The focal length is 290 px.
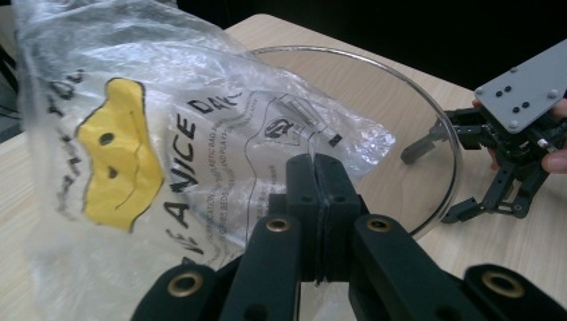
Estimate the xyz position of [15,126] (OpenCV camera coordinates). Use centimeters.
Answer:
(-113.3, -14.5, 121.7)

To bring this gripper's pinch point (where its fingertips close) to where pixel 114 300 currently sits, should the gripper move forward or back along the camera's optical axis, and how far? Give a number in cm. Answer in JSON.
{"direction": "forward", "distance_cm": 13.1}

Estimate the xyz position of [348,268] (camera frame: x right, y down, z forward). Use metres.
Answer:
(0.018, 0.029, 0.079)

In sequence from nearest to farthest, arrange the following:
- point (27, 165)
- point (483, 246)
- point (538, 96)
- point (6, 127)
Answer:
point (538, 96) < point (483, 246) < point (27, 165) < point (6, 127)

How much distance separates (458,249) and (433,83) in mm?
292

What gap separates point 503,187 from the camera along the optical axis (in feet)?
0.877

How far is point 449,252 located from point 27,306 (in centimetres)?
38.2

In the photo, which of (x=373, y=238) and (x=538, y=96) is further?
(x=538, y=96)

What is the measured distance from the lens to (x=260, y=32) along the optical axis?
55.5 centimetres

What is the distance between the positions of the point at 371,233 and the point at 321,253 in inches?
0.78

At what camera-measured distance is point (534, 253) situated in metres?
0.288

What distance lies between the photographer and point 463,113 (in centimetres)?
30.8

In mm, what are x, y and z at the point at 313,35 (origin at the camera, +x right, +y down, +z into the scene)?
(57, -241, 557)

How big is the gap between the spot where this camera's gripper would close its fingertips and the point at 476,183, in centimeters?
31.8

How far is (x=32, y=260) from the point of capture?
26.4cm

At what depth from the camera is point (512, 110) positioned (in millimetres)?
242

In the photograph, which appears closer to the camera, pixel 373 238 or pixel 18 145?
pixel 373 238

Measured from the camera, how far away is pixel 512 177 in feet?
0.891

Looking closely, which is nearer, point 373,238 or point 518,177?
point 373,238

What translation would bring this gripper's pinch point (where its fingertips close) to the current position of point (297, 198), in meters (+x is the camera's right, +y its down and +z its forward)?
(-0.006, 0.003, -0.031)

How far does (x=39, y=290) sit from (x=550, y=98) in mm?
451

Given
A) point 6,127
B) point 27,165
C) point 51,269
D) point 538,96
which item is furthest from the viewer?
point 6,127

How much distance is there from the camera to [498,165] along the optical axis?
28.9 cm

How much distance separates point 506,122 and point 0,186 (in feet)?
1.653

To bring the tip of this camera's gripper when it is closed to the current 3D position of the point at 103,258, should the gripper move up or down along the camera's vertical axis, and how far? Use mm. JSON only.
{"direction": "down", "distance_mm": 82}

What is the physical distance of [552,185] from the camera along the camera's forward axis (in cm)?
34.4

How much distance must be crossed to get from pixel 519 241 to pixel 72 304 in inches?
16.73
